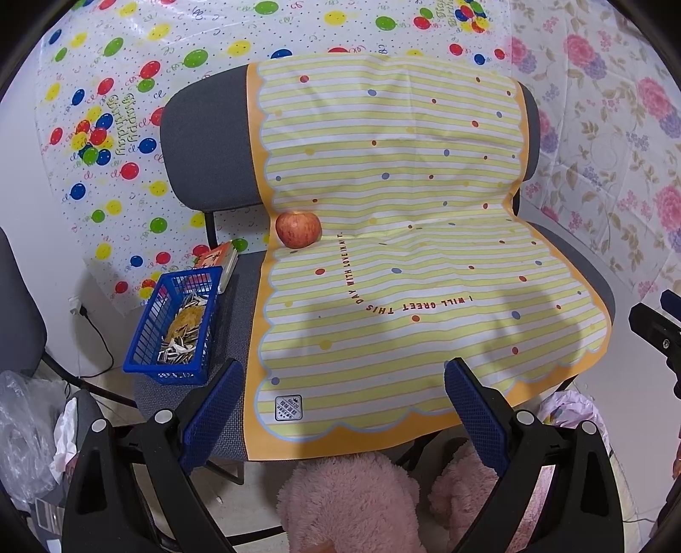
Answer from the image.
Would you mind estimating how wide the red apple is? Roughly is fine. Answer in a sentence.
From the image, the width of the red apple is estimated at 3in.
For this photo, is the blue basket or the yellow striped sheet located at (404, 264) closer to the camera? Answer in a sentence.
Looking at the blue basket and the yellow striped sheet, the camera sits closer to the blue basket.
